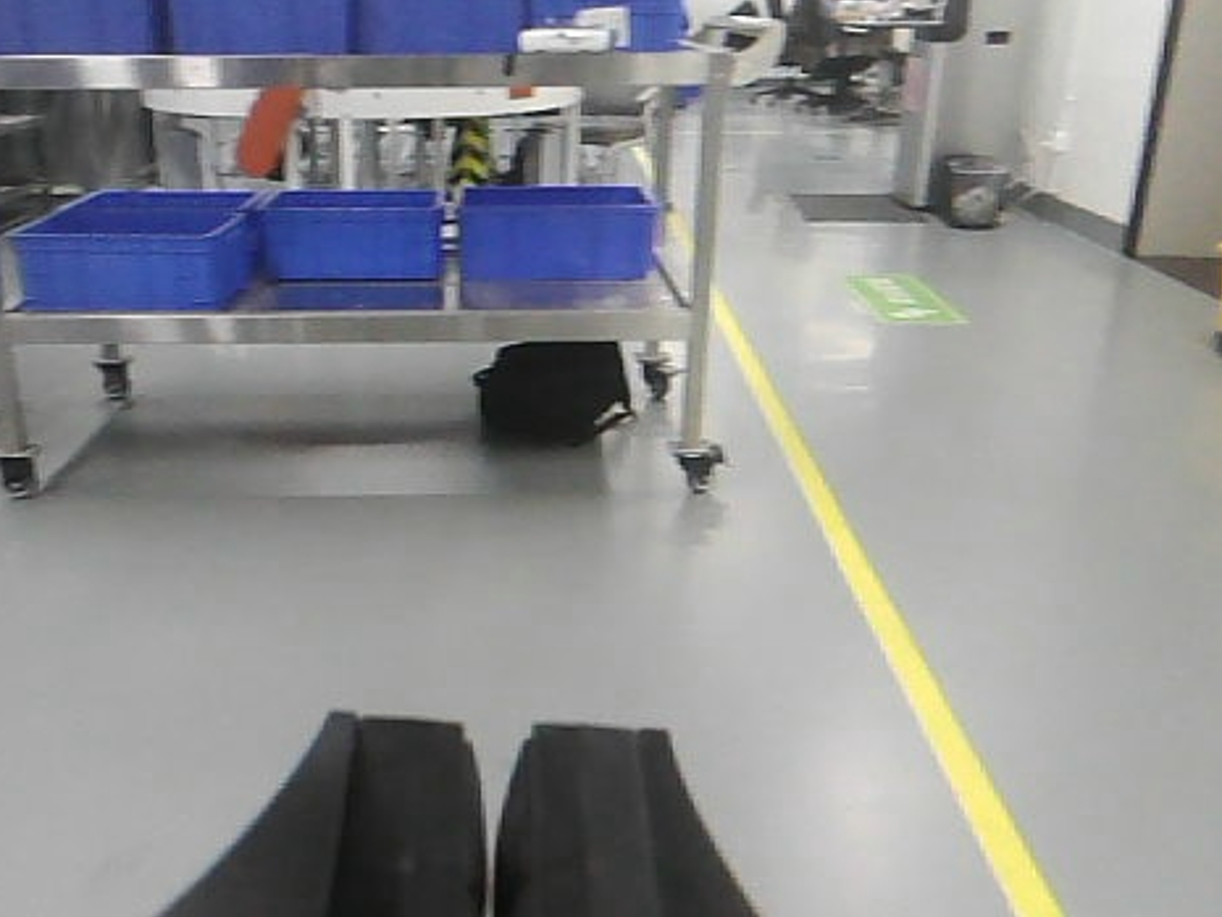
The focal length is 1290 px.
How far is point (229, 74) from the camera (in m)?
2.466
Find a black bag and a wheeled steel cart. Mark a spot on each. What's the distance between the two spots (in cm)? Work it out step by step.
Black bag: at (547, 390), depth ≈ 296.7 cm
Wheeled steel cart: at (335, 72), depth ≈ 246.1 cm
Difference across the image ≈ 70.1 cm
Depth difference = 296.7 − 246.1 = 50.6 cm
Distance = √(difference across the image² + depth difference²) = √(70.1² + 50.6²) = 86.5 cm
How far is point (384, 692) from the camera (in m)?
1.951
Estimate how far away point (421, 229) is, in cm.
291.4
